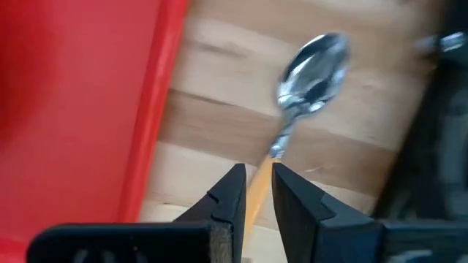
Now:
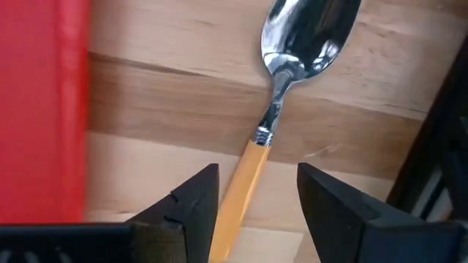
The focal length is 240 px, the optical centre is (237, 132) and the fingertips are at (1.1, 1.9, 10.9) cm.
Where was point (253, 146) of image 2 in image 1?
[268, 159]
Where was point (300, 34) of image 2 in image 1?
[306, 83]
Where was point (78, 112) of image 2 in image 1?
[152, 130]
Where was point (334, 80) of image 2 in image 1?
[329, 116]
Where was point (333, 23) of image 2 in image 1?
[328, 78]
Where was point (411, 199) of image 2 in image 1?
[386, 213]
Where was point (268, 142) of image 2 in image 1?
[280, 158]
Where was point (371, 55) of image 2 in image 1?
[356, 101]
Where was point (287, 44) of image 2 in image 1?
[297, 89]
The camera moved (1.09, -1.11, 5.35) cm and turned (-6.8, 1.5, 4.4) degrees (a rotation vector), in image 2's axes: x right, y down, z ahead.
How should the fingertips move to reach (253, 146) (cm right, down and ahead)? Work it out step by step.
Match in image 1: (268, 159)
Lens distortion: small
Without the rotation = (268, 159) rotated by (6.8, -1.5, -4.4) degrees = (262, 128)
Disparity in y = 128 - 146 = -18 px
Pixels from centre = 128 - 132 = -4 px
Depth = (focal length * move down - pixels from centre * move ahead) / disparity = (240 * (-1.11) - (-4) * 5.35) / (-18) = (-266.4 - (-21.4)) / (-18) = -245 / (-18) = 13.6 cm
Right of the camera = (x - centre x) * depth / focal length = (253 - 237) * 13.6 / 240 = 0.9 cm
Down from the camera = (y - centre y) * depth / focal length = (146 - 132) * 13.6 / 240 = 0.8 cm
From the fingertips = (right, down, depth) - fingertips = (0.9, 0.8, 13.6) - (1.1, 1.9, 10.9) = (-0.2, -1.1, 2.7) cm
Between the fingers? no
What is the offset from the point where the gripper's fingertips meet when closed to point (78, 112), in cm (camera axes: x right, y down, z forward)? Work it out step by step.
Match in image 1: (152, 130)
Lens distortion: small
Without the rotation = (152, 130) rotated by (6.8, -1.5, -4.4) degrees = (143, 108)
Disparity in x = 143 - 78 = 65 px
Pixels from centre = 143 - 237 = -94 px
Depth = (focal length * move right - pixels from centre * move ahead) / disparity = (240 * 1.09 - (-94) * 5.35) / 65 = (261.6 - (-502.9)) / 65 = 764.5 / 65 = 11.8 cm
Right of the camera = (x - centre x) * depth / focal length = (78 - 237) * 11.8 / 240 = -7.8 cm
Down from the camera = (y - centre y) * depth / focal length = (112 - 132) * 11.8 / 240 = -1.0 cm
From the fingertips = (right, down, depth) - fingertips = (-7.8, -1.0, 11.8) - (1.1, 1.9, 10.9) = (-8.9, -2.9, 0.9) cm
Between the fingers? no
